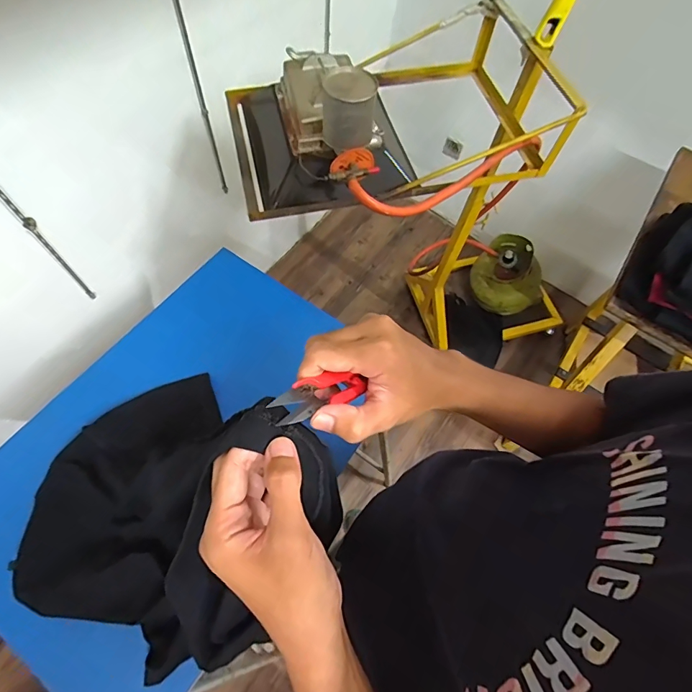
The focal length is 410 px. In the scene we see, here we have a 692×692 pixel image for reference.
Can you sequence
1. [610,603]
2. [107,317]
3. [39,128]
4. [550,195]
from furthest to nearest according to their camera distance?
[550,195]
[107,317]
[39,128]
[610,603]

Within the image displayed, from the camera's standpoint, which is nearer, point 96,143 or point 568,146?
point 96,143

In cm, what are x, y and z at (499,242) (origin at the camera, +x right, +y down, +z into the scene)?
(56.5, -37.9, 151.0)

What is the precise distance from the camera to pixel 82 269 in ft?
3.423

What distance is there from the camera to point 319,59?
0.753 meters

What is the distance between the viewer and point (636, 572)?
0.704ft

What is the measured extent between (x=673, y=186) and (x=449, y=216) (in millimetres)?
1073

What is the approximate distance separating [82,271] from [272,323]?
548 mm

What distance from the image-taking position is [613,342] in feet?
3.942

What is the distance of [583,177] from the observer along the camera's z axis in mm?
1474

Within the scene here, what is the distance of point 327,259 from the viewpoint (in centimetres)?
187.0

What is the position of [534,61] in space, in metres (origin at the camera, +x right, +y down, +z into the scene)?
(0.361, -0.546, 0.788)

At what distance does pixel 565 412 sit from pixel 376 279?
1.481 m

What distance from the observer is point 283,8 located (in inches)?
49.72

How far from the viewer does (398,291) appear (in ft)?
5.956

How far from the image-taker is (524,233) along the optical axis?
5.949ft

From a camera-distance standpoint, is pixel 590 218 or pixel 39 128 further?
pixel 590 218

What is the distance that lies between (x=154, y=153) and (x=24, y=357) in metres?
0.639

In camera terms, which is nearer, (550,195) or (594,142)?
(594,142)

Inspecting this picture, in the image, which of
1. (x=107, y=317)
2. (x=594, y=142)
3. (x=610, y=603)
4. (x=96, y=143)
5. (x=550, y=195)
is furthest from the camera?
(x=550, y=195)

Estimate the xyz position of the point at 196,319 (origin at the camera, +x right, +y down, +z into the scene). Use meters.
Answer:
(-0.327, -0.057, 0.894)

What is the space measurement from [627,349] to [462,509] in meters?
1.460

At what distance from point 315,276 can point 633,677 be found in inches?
64.99
